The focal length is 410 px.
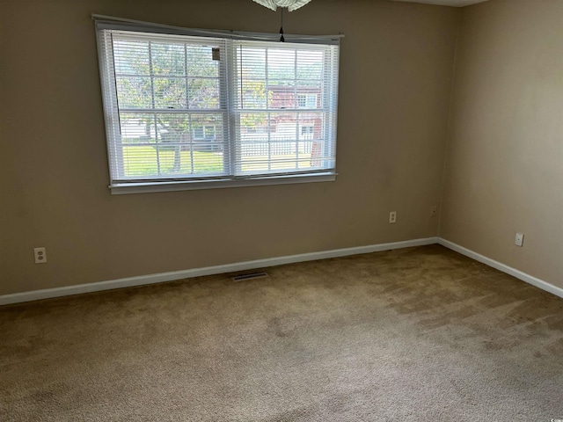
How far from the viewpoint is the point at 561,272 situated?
125 inches

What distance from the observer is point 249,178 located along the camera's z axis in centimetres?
355

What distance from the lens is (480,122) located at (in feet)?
12.4

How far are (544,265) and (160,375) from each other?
9.93 ft

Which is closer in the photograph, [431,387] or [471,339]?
[431,387]

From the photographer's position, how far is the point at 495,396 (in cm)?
210

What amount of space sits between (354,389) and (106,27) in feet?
9.39

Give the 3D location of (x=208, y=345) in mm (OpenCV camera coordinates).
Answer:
(-454, 840, 2564)

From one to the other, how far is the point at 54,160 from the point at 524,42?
3770 mm

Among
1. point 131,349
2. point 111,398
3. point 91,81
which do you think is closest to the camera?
point 111,398

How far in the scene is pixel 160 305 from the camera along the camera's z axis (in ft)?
10.1

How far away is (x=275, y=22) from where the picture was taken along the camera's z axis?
3340 millimetres

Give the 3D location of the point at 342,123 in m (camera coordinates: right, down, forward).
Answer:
(0.56, -0.80, 3.75)

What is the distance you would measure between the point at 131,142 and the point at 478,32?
319 cm

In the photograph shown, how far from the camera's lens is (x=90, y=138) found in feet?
10.0

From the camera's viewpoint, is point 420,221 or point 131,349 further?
point 420,221

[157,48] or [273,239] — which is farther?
[273,239]

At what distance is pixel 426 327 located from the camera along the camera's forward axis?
2.75 m

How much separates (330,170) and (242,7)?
5.15 ft

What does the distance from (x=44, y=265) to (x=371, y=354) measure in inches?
98.3

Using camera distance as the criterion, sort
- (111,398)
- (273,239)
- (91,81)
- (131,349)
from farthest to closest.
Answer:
1. (273,239)
2. (91,81)
3. (131,349)
4. (111,398)

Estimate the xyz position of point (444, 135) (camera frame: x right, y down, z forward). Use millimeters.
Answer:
(1668, -769, 4188)

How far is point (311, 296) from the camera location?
3211mm
